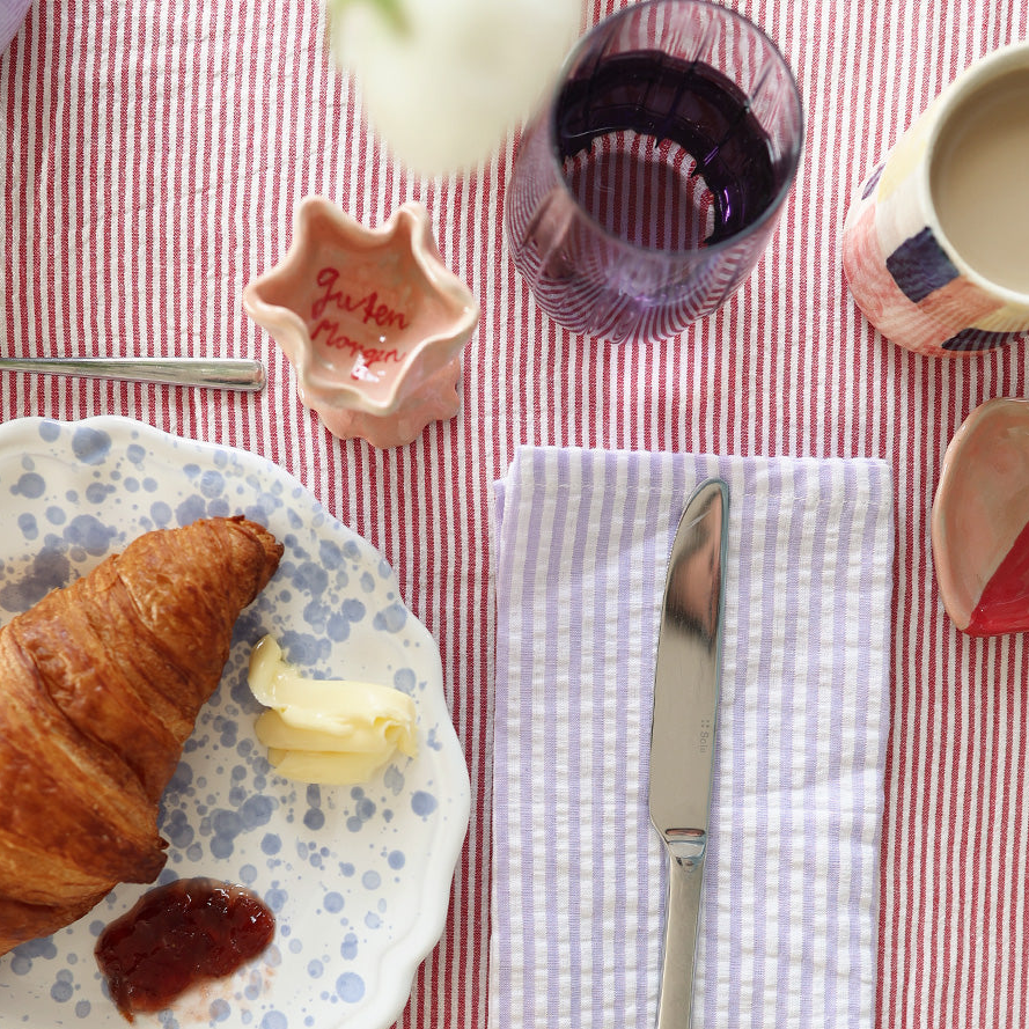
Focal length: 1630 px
Query: How wide is the pink star dish at (x=367, y=322), so I know how far to open the claw? Measure in centimeters.
Result: I'd estimate 6.8 centimetres.
Query: From the camera, how far is the spoon handle at (x=142, y=372)? Measure in centimeters.
Result: 47.8 centimetres from the camera.
Query: What length does the red jam dollop at (x=181, y=941) have? Measure in centimeters.
Result: My estimate is 5.0 centimetres.
Query: For this image, determine the depth of the folded napkin at (x=752, y=854). Measure in centimeters.
Result: I'd estimate 48.2 centimetres.
Query: Edge to edge, how wide is the red jam dollop at (x=181, y=941)? Measure in centimeters.
Result: About 3.0 centimetres.
